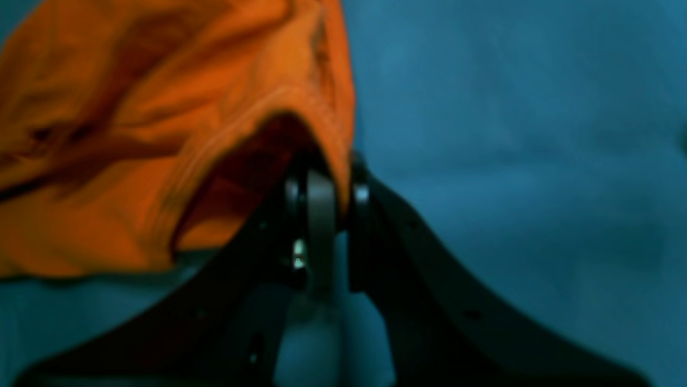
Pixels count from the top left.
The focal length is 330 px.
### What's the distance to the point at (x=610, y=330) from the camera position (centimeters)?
11.5 cm.

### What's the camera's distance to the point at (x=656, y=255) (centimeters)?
11.3 cm.

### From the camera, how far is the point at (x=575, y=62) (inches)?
5.0 in.

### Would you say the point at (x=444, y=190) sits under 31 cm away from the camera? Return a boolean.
True

